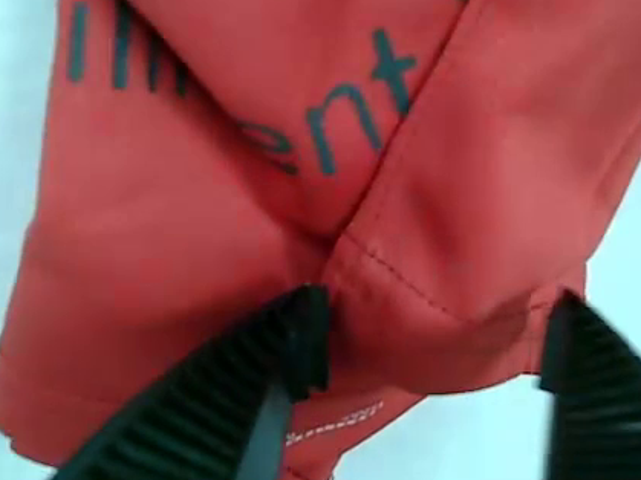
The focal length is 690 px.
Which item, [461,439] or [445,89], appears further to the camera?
[461,439]

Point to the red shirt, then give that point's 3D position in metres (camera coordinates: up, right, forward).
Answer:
[331, 118], at (0.021, 0.002, 0.116)

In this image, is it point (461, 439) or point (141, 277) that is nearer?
point (141, 277)

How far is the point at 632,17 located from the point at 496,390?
0.115 metres

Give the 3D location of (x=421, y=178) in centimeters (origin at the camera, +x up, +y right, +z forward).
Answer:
(1.1, 1.7, 11.8)

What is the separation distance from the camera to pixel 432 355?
0.128m

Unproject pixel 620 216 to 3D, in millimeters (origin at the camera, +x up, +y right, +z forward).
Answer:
(6, 74, 166)

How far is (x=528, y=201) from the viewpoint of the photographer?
11.4cm

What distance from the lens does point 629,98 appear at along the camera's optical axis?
0.381 ft

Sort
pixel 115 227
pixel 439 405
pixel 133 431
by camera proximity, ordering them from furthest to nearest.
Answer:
pixel 439 405 → pixel 115 227 → pixel 133 431

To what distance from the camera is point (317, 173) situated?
4.77 inches

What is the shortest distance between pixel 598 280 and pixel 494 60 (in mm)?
89

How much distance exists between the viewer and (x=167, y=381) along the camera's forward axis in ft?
0.342

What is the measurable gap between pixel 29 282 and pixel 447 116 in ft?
0.266

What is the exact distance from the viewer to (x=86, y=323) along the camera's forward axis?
0.132 m

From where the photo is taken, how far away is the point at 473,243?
11.6cm

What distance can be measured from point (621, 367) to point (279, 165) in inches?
2.58

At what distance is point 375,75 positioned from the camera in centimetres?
11.4
